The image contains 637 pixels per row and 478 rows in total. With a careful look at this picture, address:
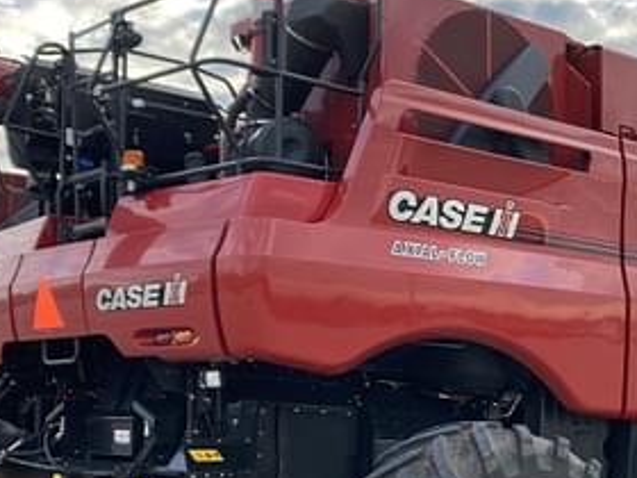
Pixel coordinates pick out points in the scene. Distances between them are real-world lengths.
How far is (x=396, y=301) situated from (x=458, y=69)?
1.38m

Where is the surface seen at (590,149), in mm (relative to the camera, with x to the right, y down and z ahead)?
(1306, -431, 5801)

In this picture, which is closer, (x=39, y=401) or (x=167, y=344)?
(x=167, y=344)

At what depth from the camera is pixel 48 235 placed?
6.11 m

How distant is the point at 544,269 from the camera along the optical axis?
5.35 metres

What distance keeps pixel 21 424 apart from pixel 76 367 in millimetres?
896

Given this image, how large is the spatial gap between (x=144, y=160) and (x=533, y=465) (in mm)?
2305

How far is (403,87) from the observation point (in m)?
5.18

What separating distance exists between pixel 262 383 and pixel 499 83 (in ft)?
6.14

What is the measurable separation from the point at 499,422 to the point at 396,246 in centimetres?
114

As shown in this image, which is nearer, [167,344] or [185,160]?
[167,344]

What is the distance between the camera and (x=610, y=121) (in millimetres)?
6227

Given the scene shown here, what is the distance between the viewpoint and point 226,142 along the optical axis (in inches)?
209

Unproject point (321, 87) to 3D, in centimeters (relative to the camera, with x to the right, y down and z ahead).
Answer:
(2, -66, 532)

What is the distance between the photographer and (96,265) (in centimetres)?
536

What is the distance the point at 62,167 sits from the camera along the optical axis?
20.1ft

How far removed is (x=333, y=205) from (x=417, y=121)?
24.6 inches

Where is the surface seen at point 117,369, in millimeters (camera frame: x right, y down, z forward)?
(-960, 625, 5810)

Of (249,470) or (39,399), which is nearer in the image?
(249,470)

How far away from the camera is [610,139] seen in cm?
598

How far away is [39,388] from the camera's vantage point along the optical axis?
20.5 feet
